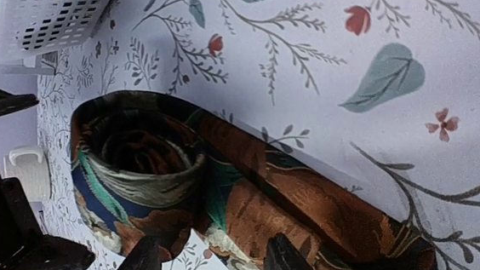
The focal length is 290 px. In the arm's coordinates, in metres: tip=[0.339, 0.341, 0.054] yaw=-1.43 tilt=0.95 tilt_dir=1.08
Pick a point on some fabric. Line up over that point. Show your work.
Fabric: at (159, 163)
Going straight down, the gripper lands at: (268, 223)
Error right in the picture ≈ -0.061 m
Error up in the picture ≈ 0.022 m
Picture right, in the arm's axes = (cos(yaw), sin(yaw)) = (cos(-1.43), sin(-1.43)) = (0.140, -0.990)
Picture up, in the arm's axes = (-sin(yaw), cos(yaw)) = (0.990, 0.140)
Move = error right × picture right + error up × picture up = -0.061 × (0.140, -0.990) + 0.022 × (0.990, 0.140) = (0.013, 0.063) m
Target = tip + move = (0.339, 0.341) + (0.013, 0.063) = (0.352, 0.404) m
Length of the move = √(0.013² + 0.063²) = 0.064 m
Lined up before the move (within 0.02 m)? 0.064 ≥ 0.02, so no
